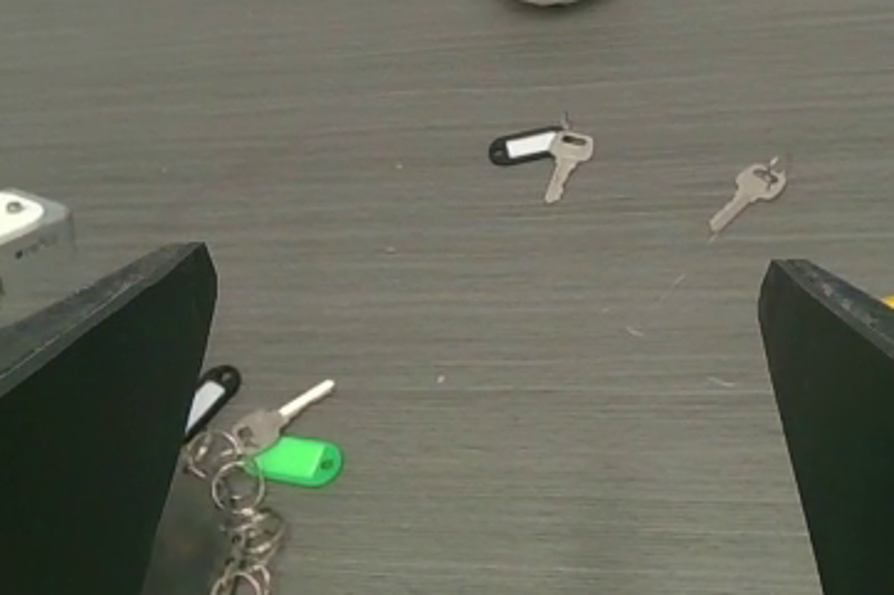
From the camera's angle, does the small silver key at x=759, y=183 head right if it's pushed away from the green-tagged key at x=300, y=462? Yes.
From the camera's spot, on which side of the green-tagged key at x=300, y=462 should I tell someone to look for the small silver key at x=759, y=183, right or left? Right.
